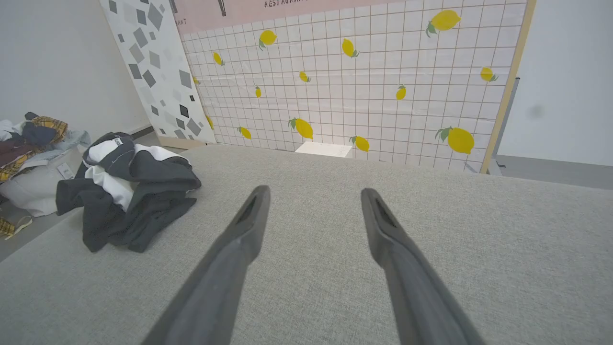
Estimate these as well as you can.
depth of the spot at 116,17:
118.0 centimeters
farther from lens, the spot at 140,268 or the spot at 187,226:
the spot at 187,226
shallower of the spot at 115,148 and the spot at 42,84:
the spot at 115,148
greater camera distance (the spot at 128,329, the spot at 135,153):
the spot at 135,153
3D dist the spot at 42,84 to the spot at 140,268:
185.1 centimeters
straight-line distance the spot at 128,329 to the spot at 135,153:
21.9 centimeters
